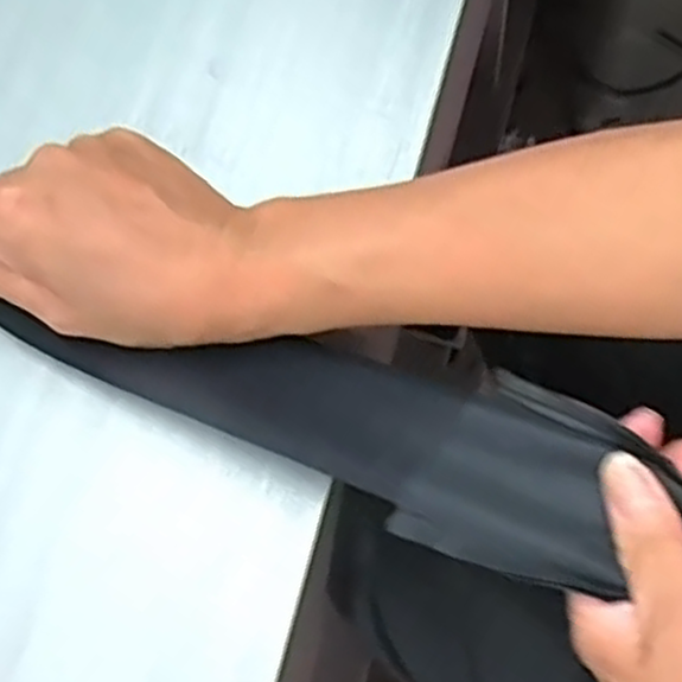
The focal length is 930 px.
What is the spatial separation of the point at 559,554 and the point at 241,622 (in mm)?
130

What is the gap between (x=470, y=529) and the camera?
31.2 cm

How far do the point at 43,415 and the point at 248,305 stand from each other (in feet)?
0.355

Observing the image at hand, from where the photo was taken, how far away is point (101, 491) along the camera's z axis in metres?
0.380

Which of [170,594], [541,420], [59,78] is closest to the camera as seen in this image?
[541,420]

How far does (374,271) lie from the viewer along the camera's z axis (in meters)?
0.328

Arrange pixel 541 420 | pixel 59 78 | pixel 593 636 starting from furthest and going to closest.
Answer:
pixel 59 78, pixel 541 420, pixel 593 636

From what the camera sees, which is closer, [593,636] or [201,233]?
[593,636]

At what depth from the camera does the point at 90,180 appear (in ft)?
1.149

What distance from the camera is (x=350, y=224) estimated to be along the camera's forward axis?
33.4cm

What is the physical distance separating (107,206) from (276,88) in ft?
0.406

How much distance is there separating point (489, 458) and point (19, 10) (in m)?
0.302

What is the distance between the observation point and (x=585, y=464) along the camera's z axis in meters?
0.309

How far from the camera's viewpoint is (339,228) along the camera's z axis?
0.336 meters

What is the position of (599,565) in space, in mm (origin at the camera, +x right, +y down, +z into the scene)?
(86, 74, 296)

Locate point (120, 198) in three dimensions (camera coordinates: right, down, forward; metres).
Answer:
(-0.076, -0.049, 0.350)

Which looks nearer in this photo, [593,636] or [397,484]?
[593,636]

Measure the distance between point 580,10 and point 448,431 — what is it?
118.0cm

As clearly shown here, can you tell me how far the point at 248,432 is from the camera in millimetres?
353

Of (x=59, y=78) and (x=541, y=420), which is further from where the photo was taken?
(x=59, y=78)

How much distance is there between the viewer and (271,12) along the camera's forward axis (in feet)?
1.472

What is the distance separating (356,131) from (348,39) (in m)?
0.047

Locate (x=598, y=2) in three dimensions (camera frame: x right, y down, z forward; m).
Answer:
(0.372, -0.483, 1.343)
